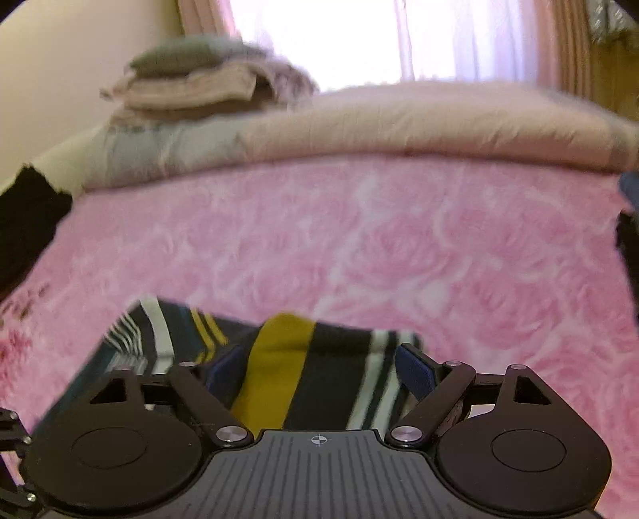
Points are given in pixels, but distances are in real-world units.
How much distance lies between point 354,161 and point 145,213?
0.471 metres

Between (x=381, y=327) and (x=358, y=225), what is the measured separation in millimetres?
174

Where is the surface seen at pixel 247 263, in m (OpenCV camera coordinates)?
(-0.079, -0.016, 0.381)

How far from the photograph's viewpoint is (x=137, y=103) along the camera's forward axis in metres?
0.720

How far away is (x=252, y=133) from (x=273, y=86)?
0.693 ft

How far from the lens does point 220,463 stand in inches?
1.93

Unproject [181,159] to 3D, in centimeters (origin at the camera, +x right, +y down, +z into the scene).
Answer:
(-33.6, -30.6, 69.9)

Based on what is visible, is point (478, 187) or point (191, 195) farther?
point (191, 195)

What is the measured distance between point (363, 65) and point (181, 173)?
51.90 inches

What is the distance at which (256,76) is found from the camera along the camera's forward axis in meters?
0.671

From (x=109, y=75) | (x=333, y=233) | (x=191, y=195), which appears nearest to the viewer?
(x=333, y=233)

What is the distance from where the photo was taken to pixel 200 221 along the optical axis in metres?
0.497

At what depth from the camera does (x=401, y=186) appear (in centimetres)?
46.1

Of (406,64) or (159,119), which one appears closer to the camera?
(159,119)

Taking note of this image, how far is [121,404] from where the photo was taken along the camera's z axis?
6.2 cm

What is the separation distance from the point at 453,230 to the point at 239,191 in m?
0.400

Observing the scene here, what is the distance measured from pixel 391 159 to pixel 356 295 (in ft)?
1.204

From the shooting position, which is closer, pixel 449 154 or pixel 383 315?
pixel 383 315

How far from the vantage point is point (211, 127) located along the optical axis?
0.672 m

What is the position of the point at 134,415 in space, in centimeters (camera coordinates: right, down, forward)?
(-4.3, 3.5, 5.9)

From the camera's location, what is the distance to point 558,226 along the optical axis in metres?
0.317

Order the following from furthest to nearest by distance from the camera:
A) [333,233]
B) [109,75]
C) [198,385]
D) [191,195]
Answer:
[109,75], [191,195], [333,233], [198,385]

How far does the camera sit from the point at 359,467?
4.9 cm
